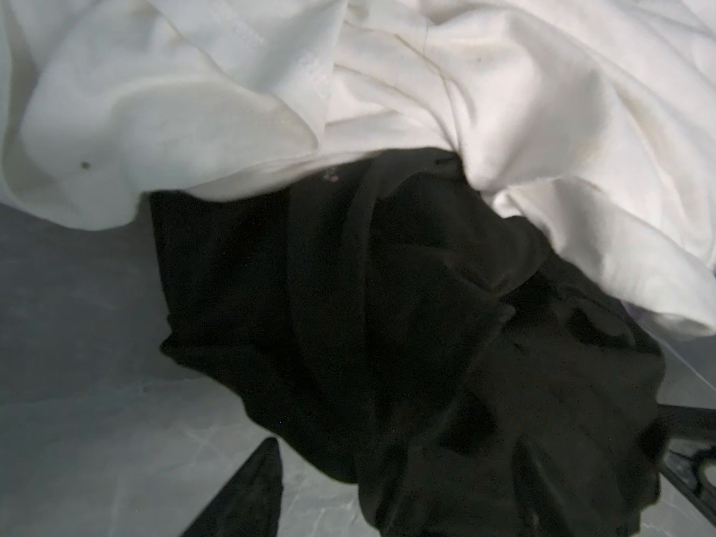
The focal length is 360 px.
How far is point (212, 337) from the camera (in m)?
0.106
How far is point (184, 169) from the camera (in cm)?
11.4
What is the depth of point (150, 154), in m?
0.112
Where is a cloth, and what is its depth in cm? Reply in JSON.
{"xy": [398, 327], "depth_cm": 9.6}
